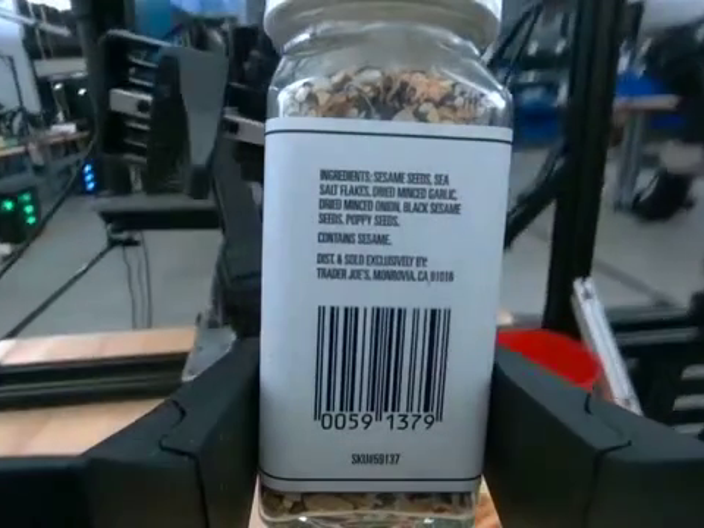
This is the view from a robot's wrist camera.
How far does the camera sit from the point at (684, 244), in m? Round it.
3.44
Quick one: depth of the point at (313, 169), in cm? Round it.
8
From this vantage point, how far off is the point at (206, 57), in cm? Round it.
19
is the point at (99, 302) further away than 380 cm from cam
No.
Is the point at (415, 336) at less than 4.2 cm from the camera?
No.
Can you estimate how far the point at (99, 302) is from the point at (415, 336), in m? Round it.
3.08
